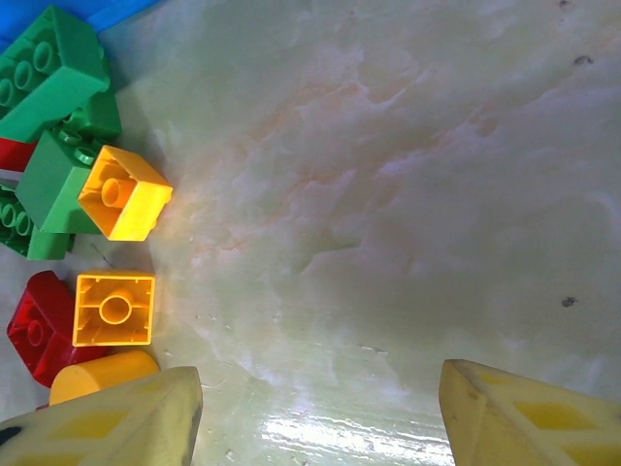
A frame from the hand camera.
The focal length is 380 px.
Euclidean distance to the gripper's fingertips: which is larger, that of the blue tray @ [114, 14] or that of the orange lego @ [123, 196]? Name the object. The blue tray
In the image, is the small red lego @ [40, 330] down or up with respect to the green brick @ [56, 172]? Down
which direction should the gripper slide sideways so it gets farther from the small red lego @ [40, 330]? Right
Should the gripper move to the right or to the left in order to line up with the green brick @ [56, 172]? Left
Is it true that advancing the gripper 0.05m would make its fingertips overshoot the small red lego @ [40, 330]? True or false? False
